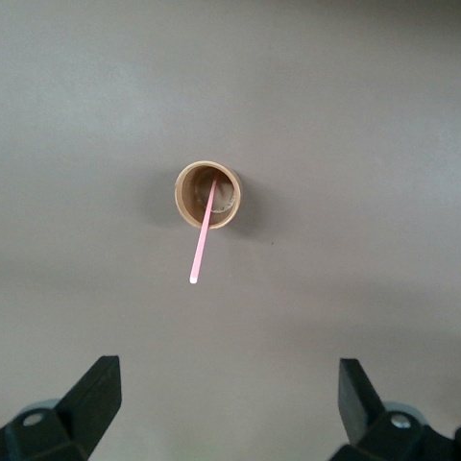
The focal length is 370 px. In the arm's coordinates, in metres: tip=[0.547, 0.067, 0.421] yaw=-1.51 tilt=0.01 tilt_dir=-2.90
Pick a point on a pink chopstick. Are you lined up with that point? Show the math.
Pink chopstick: pixel (209, 204)
Going straight down, the gripper lands at: (248, 237)
Gap right in the image ≈ -0.049 m
Gap up in the image ≈ 0.057 m
Image right, in the arm's axes = (cos(yaw), sin(yaw)) = (cos(-1.51), sin(-1.51)) = (0.061, -0.998)
Image up, in the arm's axes = (-sin(yaw), cos(yaw)) = (0.998, 0.061)
Move = gap right · image right + gap up · image up = -0.049 · (0.061, -0.998) + 0.057 · (0.998, 0.061) = (0.054, 0.052) m
Goal = tip + move = (0.547, 0.067) + (0.054, 0.052) = (0.601, 0.119) m
Length of the move = √(0.054² + 0.052²) = 0.075 m
Lined up (within 0.02 m)? 0.075 ≥ 0.02, so no
